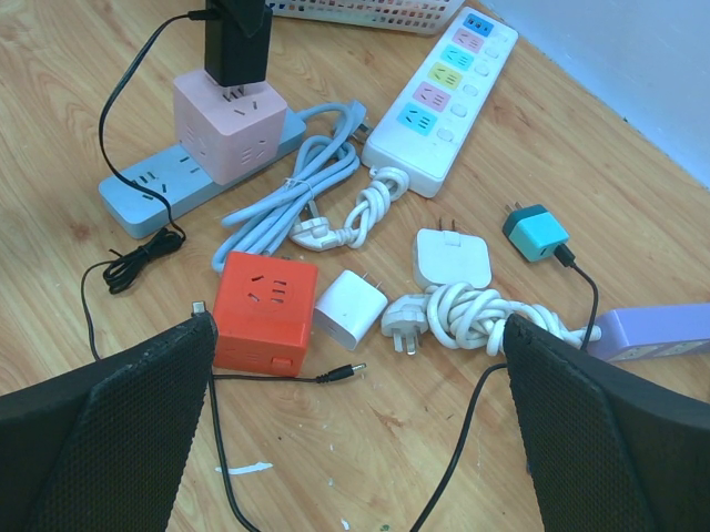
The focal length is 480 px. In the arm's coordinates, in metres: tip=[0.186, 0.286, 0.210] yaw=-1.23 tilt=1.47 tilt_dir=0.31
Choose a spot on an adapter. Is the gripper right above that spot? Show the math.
Adapter: pixel (236, 39)
Where the gripper would land: (292, 459)
Offset right in the image ≈ -0.073 m
Offset up in the image ≈ 0.219 m
Image right, in the arm's axes = (cos(yaw), sin(yaw)) = (cos(-1.23), sin(-1.23)) = (0.334, -0.942)
Image up, in the arm's axes = (-sin(yaw), cos(yaw)) = (0.942, 0.334)
Move = offset right × image right + offset up × image up = -0.073 × (0.334, -0.942) + 0.219 × (0.942, 0.334) = (0.182, 0.142) m
Target = tip + move = (0.186, 0.286) + (0.182, 0.142) = (0.368, 0.428) m
Distance to move = √(0.182² + 0.142²) = 0.231 m
Lined up (within 0.02 m)? 0.231 ≥ 0.02, so no
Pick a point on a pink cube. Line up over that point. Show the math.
Pink cube: pixel (234, 128)
Where the gripper would land: (292, 459)
Offset right in the image ≈ -0.068 m
Offset up in the image ≈ 0.193 m
Image right, in the arm's axes = (cos(yaw), sin(yaw)) = (cos(-1.23), sin(-1.23)) = (0.334, -0.942)
Image up, in the arm's axes = (-sin(yaw), cos(yaw)) = (0.942, 0.334)
Move = offset right × image right + offset up × image up = -0.068 × (0.334, -0.942) + 0.193 × (0.942, 0.334) = (0.159, 0.129) m
Target = tip + move = (0.186, 0.286) + (0.159, 0.129) = (0.345, 0.415) m
Distance to move = √(0.159² + 0.129²) = 0.205 m
Lined up already (within 0.02 m)? 0.205 ≥ 0.02, so no
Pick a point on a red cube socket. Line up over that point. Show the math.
Red cube socket: pixel (264, 310)
Where the gripper would land: (292, 459)
Offset right in the image ≈ -0.031 m
Offset up in the image ≈ 0.071 m
Image right, in the arm's axes = (cos(yaw), sin(yaw)) = (cos(-1.23), sin(-1.23)) = (0.334, -0.942)
Image up, in the arm's axes = (-sin(yaw), cos(yaw)) = (0.942, 0.334)
Move = offset right × image right + offset up × image up = -0.031 × (0.334, -0.942) + 0.071 × (0.942, 0.334) = (0.057, 0.053) m
Target = tip + move = (0.186, 0.286) + (0.057, 0.053) = (0.243, 0.339) m
Distance to move = √(0.057² + 0.053²) = 0.078 m
Lined up already (within 0.02 m)? 0.078 ≥ 0.02, so no
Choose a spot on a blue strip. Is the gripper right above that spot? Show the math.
Blue strip: pixel (135, 212)
Where the gripper would land: (292, 459)
Offset right in the image ≈ -0.130 m
Offset up in the image ≈ 0.153 m
Image right, in the arm's axes = (cos(yaw), sin(yaw)) = (cos(-1.23), sin(-1.23)) = (0.334, -0.942)
Image up, in the arm's axes = (-sin(yaw), cos(yaw)) = (0.942, 0.334)
Move = offset right × image right + offset up × image up = -0.130 × (0.334, -0.942) + 0.153 × (0.942, 0.334) = (0.101, 0.174) m
Target = tip + move = (0.186, 0.286) + (0.101, 0.174) = (0.287, 0.460) m
Distance to move = √(0.101² + 0.174²) = 0.201 m
Lined up (within 0.02 m)? 0.201 ≥ 0.02, so no
